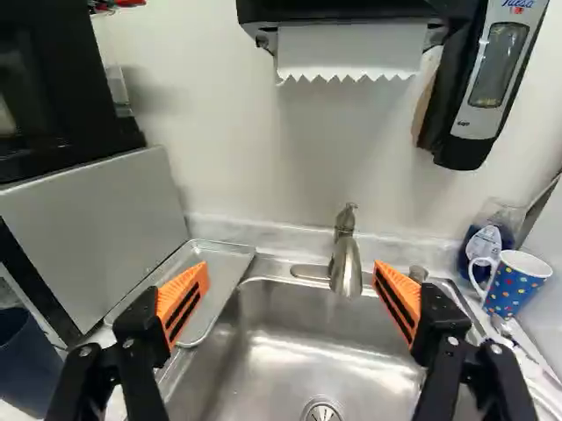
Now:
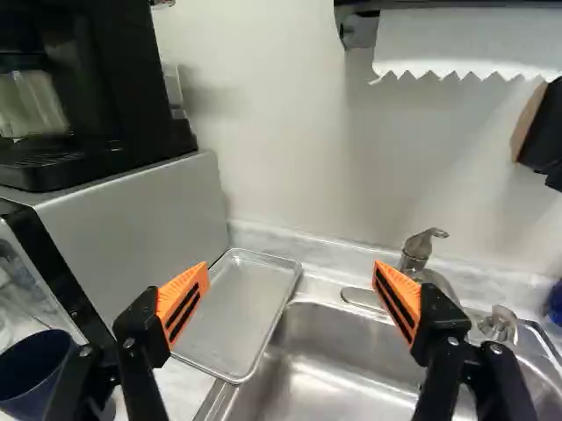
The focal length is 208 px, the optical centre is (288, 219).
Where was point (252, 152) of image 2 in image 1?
[202, 147]
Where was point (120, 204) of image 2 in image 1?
[69, 195]
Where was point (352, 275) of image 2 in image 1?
[300, 254]
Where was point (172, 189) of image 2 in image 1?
[121, 181]
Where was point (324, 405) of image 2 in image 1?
[281, 368]
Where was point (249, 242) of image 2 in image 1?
[207, 232]
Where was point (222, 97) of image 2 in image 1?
[168, 96]
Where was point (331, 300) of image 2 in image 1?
[282, 276]
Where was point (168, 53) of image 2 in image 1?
[112, 55]
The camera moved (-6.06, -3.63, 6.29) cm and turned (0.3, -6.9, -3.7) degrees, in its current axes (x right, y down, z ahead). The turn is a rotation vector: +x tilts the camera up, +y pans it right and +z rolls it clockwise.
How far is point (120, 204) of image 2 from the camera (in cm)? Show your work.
Match in image 1: (69, 195)
Lens distortion: too large to triangulate
Depth by eye ≈ 29.9 cm
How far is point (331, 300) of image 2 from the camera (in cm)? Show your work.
Match in image 1: (282, 276)
Lens distortion: small
Corrected for the turn = (282, 276) rotated by (-0.3, 6.9, 3.7) degrees = (303, 278)
Parallax in x = 303 - 331 = -28 px
Pixels from centre = 303 - 288 = 15 px
Depth = (focal length × move right - pixels from centre × move ahead) / parallax = (208 × (-6.06) - 15 × 6.29) / (-28) = (-1260.48 - 94.35) / (-28) = -1354.83 / (-28) = 48.4 cm
